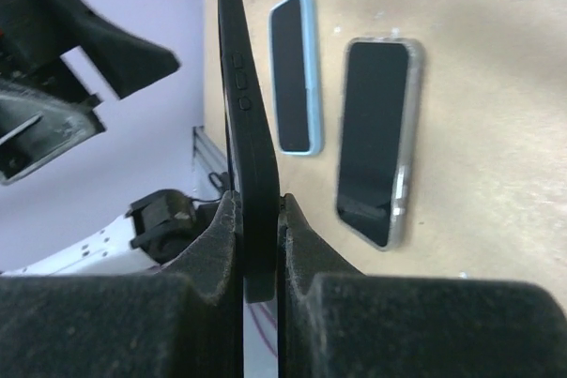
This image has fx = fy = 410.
What distance is the phone located at [384, 61] from the camera at?
Answer: 276 millimetres
Give the true size of the phone located at [384, 61] along its longest axis.
Answer: 147 millimetres
